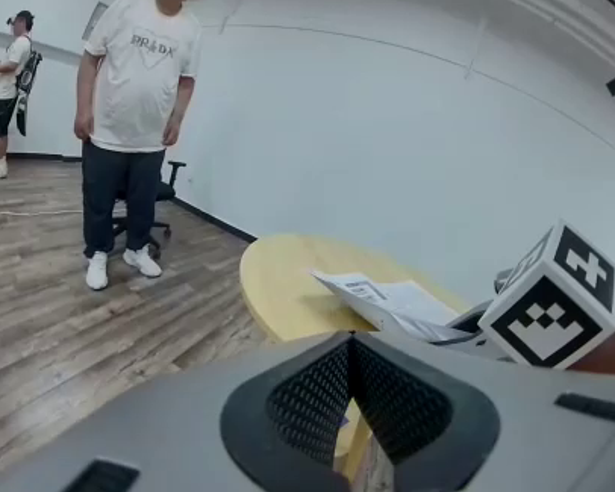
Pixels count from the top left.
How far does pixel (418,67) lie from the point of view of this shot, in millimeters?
Depth: 1370 mm.
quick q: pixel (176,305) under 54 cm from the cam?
No.
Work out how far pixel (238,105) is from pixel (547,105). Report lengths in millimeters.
Best guess: 2821 mm.
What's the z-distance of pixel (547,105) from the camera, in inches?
The depth is 40.3 in.
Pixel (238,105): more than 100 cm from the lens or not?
Yes.
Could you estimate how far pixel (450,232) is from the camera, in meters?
About 1.589 m from the camera.
